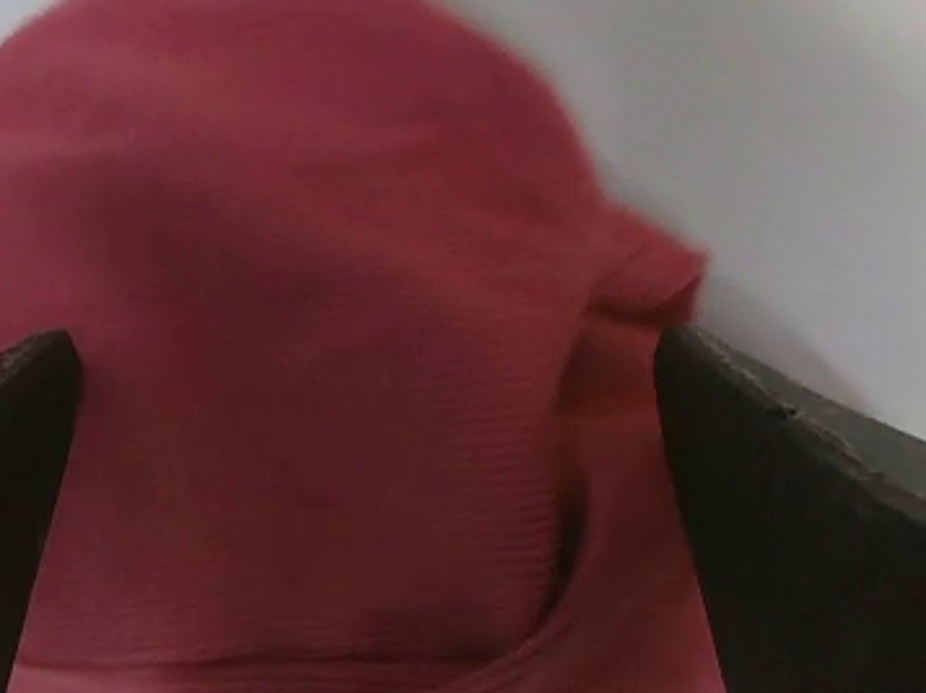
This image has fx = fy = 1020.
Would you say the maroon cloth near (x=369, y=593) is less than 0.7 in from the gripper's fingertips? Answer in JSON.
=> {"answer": false}
